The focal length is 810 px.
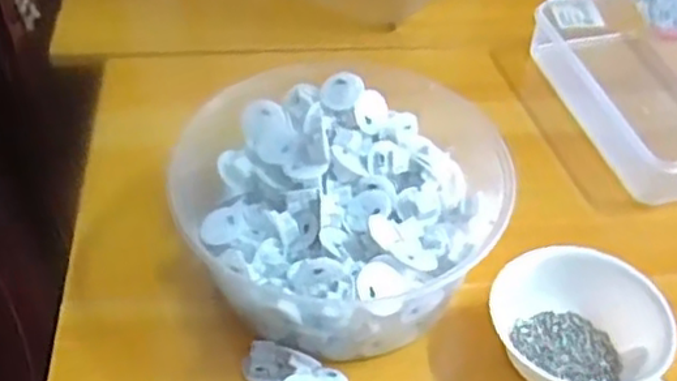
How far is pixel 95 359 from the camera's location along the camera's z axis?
545mm

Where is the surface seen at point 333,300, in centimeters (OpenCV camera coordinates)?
(-0.3, 6.8, 48.9)

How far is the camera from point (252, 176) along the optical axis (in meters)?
0.584

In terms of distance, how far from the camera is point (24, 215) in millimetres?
836

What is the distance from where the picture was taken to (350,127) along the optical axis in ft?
1.991

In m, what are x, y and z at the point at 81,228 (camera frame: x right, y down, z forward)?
(-0.199, 0.031, 0.619)

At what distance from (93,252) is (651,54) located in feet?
1.782

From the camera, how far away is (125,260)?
0.600m

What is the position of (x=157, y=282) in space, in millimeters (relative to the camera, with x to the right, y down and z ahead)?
(-134, 69, 589)

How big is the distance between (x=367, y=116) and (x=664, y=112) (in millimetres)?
295

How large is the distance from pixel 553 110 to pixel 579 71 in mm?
49

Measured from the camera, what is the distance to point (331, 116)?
0.606 m

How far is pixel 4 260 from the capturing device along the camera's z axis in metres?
0.815

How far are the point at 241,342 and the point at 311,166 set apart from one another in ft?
0.439

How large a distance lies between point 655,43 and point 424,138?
12.75 inches

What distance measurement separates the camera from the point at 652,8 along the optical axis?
1317mm

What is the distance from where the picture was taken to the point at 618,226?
65.8cm

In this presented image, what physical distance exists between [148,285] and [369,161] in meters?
0.186
